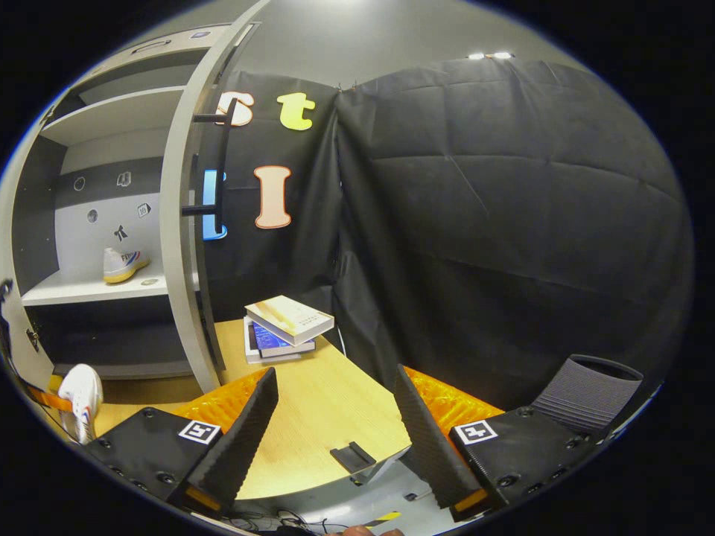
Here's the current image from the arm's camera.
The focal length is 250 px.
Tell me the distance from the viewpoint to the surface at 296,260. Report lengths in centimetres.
100.5 centimetres
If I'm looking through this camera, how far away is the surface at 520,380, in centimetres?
55.3 centimetres
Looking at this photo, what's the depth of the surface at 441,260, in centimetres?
71.2 centimetres
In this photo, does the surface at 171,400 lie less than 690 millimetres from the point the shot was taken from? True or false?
true
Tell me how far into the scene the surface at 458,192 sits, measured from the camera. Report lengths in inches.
24.4 inches
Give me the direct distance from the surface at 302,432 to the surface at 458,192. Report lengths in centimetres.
79.8 centimetres
